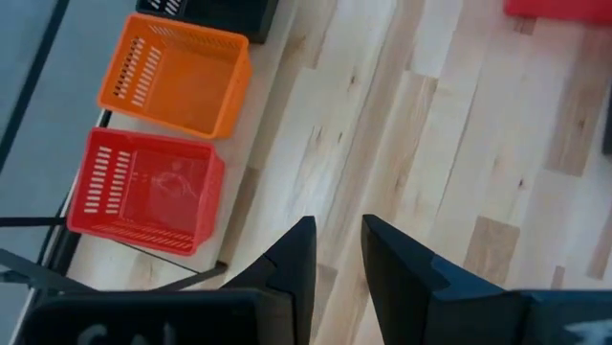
Query: Straight-line distance, the point at 329,247 to the point at 288,128? Use inches. A rough figure will do.
Result: Looks like 6 in.
Query: How far back from the point at 242,57 is the point at 288,128 along the optical axis? Use inches. A rough figure will do.
Result: Just about 3 in.
Query: How far does the camera sit from the point at 378,214? Use inches. A rough figure will do.
Result: Approximately 15 in.
Query: Could you estimate how far the point at 329,247 is from the camera? Use inches. A rough figure will do.
Result: About 15 in.
Query: For this image, is the point at 245,255 less than 7 in away from the camera?
Result: No.
Query: How far do you reckon the point at 310,101 is from the point at 242,57? Use inches. A rough figure will do.
Result: Estimated: 4 in.
Query: What's the spatial distance between the point at 355,141 and the point at 245,255? Use inches. A rough figure will do.
Result: My estimate is 8 in.
